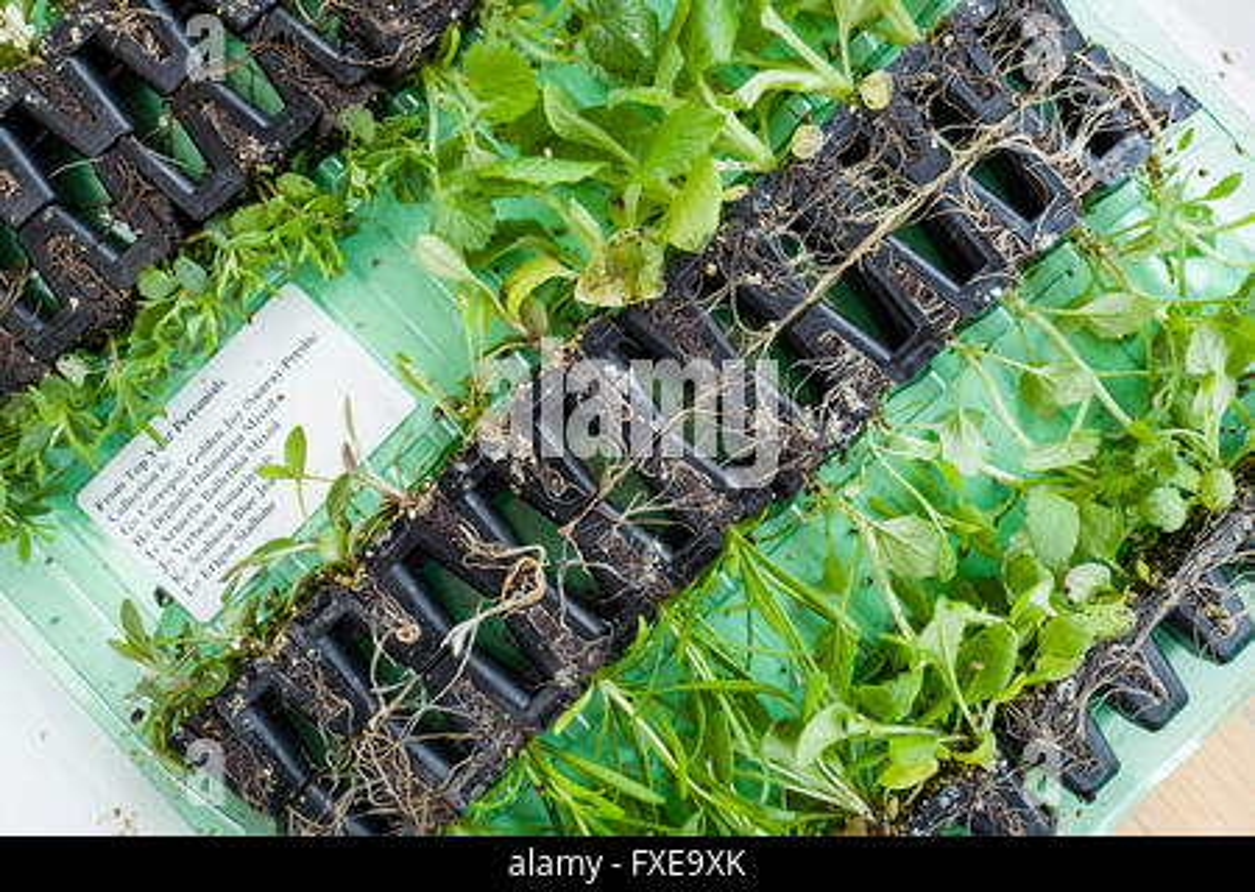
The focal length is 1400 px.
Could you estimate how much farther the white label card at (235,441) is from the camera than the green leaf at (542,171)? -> 6.9 centimetres.
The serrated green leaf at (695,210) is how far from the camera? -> 37.5 centimetres.
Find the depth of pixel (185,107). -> 42.2 centimetres.
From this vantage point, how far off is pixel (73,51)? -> 41.9 centimetres.
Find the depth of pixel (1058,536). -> 41.0 centimetres.
